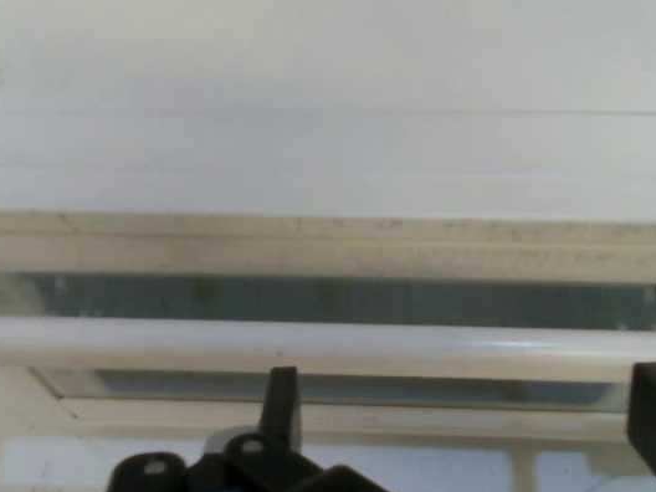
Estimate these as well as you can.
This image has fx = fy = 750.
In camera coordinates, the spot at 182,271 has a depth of 36cm.
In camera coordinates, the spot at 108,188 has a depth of 34cm.
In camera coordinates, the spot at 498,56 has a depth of 38cm.
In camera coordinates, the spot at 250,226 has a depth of 33cm.
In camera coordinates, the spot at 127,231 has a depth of 34cm.
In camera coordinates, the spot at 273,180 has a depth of 34cm.
